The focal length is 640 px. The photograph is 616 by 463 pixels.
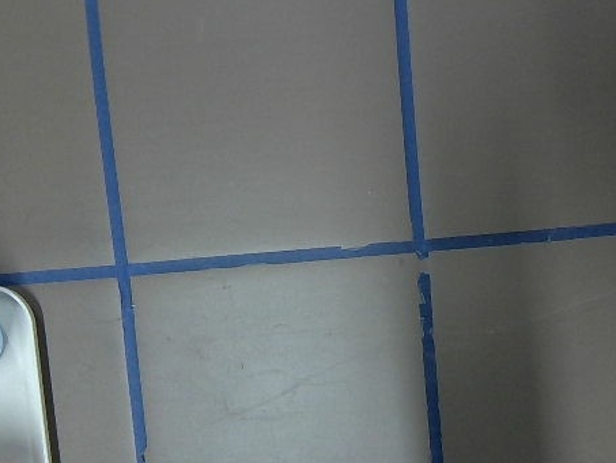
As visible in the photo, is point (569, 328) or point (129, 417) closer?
point (569, 328)

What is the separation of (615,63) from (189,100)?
0.332 m

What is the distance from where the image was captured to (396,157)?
19.68 inches

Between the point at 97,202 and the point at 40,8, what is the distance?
15.4cm

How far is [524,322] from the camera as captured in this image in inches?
19.53

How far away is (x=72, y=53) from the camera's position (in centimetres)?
52.1

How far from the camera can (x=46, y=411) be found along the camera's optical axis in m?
0.539

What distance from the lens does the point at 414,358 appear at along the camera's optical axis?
0.507 meters

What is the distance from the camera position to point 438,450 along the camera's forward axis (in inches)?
20.01

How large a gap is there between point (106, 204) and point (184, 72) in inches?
4.78

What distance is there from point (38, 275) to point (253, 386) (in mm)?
195

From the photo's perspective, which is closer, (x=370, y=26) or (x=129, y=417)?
(x=370, y=26)

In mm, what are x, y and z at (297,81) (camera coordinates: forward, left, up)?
(504, 8, 117)

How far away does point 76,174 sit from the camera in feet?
1.728

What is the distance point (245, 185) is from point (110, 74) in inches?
5.32

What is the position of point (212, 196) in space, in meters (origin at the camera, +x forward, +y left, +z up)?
(0.517, 0.075, 0.027)

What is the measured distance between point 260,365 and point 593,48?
36.3cm

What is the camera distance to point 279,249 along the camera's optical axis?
51.3cm

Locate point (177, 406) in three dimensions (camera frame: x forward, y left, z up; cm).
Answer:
(52.9, 10.7, -14.4)

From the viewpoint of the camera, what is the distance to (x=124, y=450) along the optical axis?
1.756 ft
